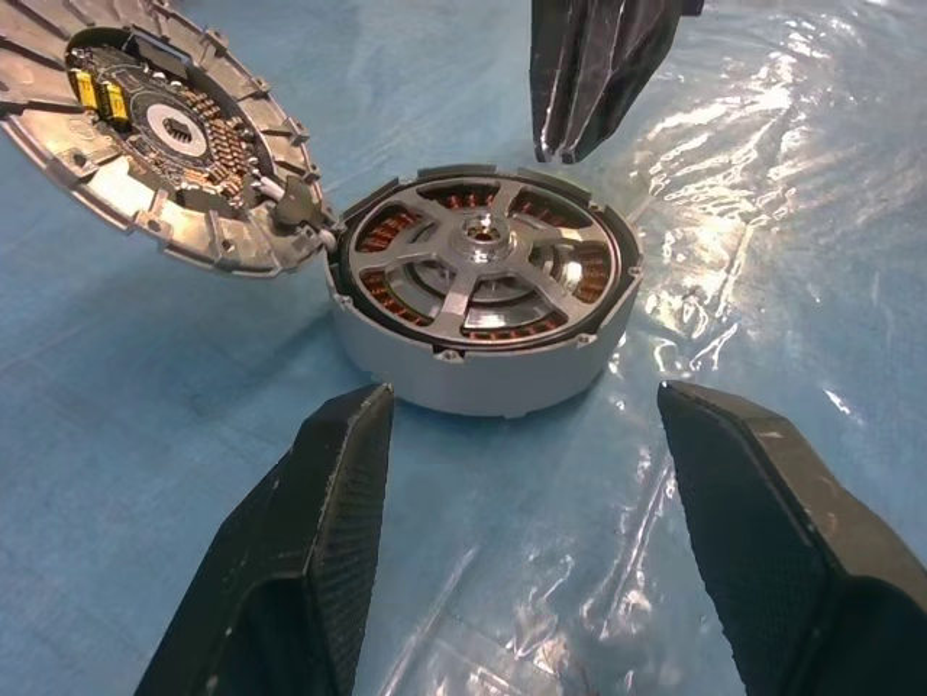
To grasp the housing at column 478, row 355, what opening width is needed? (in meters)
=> 0.087
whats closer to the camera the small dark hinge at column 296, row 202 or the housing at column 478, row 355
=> housing
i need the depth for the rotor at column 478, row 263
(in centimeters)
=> 16.1
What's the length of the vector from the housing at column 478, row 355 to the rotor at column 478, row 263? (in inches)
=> 1.4
